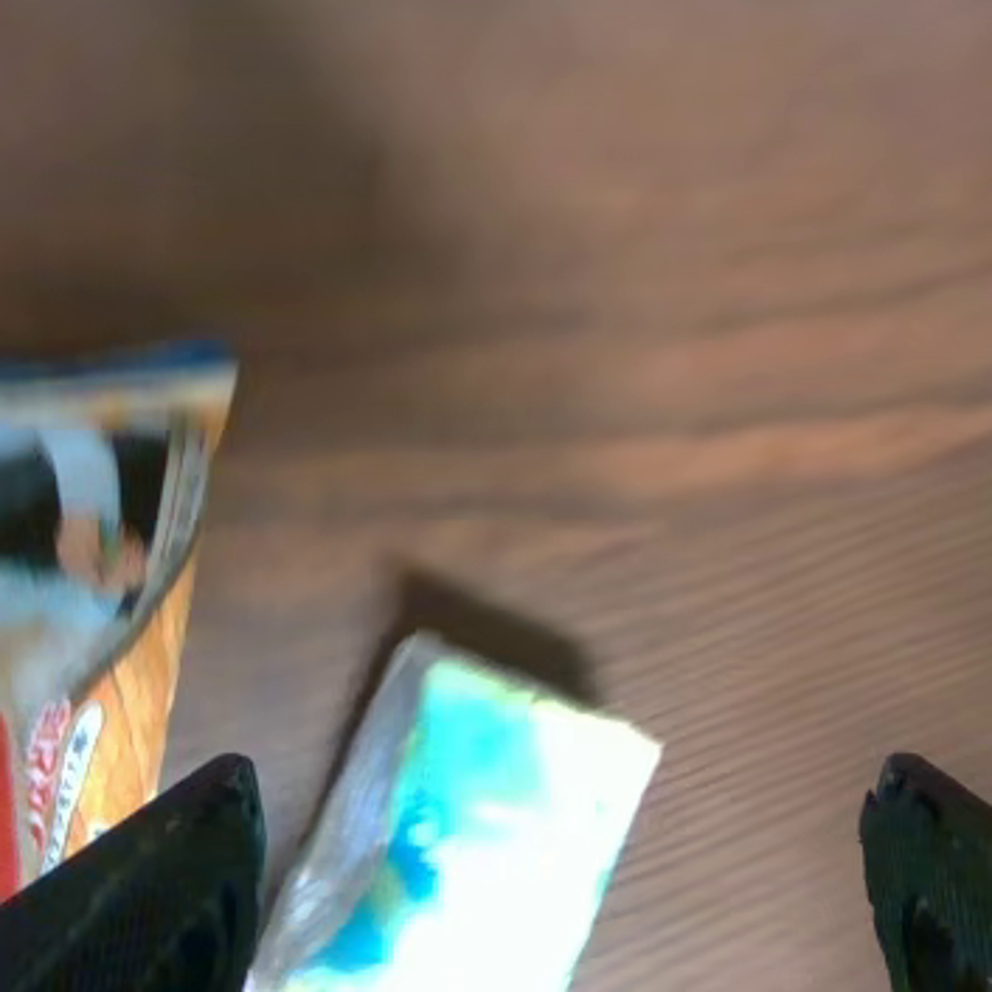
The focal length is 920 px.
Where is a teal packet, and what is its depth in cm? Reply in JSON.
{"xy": [448, 880], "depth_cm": 15.4}
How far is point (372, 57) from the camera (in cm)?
19.7
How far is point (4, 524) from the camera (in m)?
0.116
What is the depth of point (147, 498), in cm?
14.0
